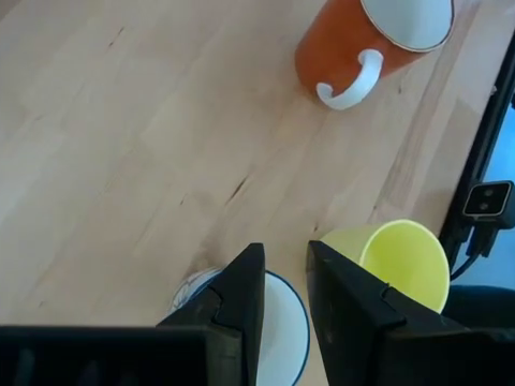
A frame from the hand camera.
- In the end effector's frame, what displacement reaches the handle (mm)?
- Right: 86 mm, up: 64 mm, forward: 187 mm.
- Can you confirm the yellow-green mug lies to the right of the end effector? (yes/no)
- Yes.
- How much does the wrist need to advance for the fingertips to be even with the yellow-green mug (mm)?
- 168 mm.
